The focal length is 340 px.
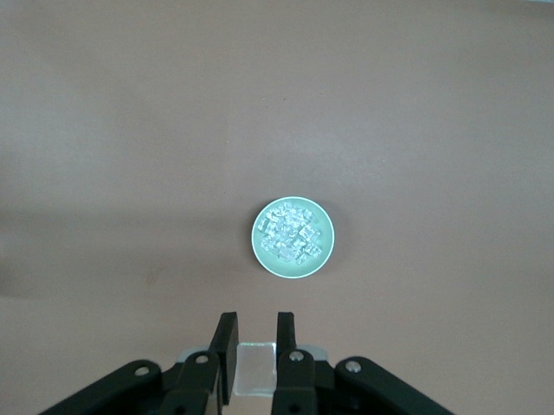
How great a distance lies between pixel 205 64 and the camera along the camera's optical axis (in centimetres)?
56.5

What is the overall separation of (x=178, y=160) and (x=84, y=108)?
0.18 m

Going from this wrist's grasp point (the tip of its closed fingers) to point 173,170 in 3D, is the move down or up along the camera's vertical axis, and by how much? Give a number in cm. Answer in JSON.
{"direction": "up", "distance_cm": 12.6}

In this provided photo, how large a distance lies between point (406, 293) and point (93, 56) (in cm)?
68.5

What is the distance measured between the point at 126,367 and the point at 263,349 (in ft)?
0.19

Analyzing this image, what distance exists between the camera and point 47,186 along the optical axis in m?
0.58

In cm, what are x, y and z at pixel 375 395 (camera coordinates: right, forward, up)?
(2.8, 9.5, -5.3)

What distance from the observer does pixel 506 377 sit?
0.63 m

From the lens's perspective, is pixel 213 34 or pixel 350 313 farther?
pixel 350 313

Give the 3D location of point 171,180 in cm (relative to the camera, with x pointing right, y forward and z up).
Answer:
(-18.6, 58.1, 5.0)

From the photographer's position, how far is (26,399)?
24.03 inches

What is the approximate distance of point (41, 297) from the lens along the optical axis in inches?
23.38

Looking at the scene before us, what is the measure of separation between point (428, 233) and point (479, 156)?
0.532ft

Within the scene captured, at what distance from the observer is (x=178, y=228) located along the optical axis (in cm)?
58.9

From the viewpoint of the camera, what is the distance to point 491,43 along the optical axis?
0.57 metres

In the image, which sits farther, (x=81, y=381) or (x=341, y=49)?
(x=81, y=381)

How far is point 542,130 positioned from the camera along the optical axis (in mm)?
589

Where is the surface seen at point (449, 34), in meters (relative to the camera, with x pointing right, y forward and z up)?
(0.294, 0.571, 0.301)

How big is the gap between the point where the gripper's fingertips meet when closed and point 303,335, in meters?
0.48

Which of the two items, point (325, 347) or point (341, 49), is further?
point (325, 347)

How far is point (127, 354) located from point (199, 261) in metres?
0.22

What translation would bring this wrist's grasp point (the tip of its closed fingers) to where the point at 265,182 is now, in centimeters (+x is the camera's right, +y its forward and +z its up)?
(-1.3, 42.2, 10.5)

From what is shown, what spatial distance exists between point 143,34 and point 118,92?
106mm

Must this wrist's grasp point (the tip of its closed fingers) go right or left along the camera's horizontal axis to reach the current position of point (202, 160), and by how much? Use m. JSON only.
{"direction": "left", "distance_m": 0.121}

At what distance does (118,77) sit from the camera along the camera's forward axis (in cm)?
56.3
